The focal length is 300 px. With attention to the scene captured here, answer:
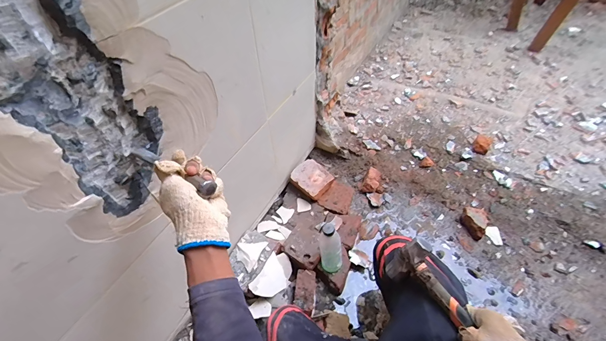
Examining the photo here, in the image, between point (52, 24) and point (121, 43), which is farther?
point (121, 43)

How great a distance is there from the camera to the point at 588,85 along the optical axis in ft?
4.322

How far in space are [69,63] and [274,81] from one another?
43.3cm

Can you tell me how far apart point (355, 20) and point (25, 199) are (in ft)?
4.144

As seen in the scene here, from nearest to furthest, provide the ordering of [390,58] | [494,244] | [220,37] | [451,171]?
[220,37]
[494,244]
[451,171]
[390,58]

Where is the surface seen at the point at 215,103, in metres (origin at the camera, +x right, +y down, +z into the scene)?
(-0.163, -0.125, 0.566)

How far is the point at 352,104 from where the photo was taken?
4.252 feet

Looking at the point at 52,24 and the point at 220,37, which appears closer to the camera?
the point at 52,24

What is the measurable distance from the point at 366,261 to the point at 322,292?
15.4cm

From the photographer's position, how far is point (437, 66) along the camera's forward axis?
1.465 meters

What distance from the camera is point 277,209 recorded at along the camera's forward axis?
0.962 m

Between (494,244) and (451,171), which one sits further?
(451,171)

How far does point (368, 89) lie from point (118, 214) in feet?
3.749

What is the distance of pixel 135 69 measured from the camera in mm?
407

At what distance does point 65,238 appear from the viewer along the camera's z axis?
402mm

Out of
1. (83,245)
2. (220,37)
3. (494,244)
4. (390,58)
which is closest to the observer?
(83,245)

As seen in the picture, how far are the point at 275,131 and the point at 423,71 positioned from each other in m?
0.985

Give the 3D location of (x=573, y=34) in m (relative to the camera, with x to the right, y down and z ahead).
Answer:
(1.406, -0.706, 1.571)

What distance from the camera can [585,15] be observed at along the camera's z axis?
1.633 m

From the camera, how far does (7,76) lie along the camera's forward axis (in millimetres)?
304

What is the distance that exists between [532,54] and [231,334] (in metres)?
1.822

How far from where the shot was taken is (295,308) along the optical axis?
0.707 metres

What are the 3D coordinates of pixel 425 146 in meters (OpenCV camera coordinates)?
(0.453, -0.088, 1.118)
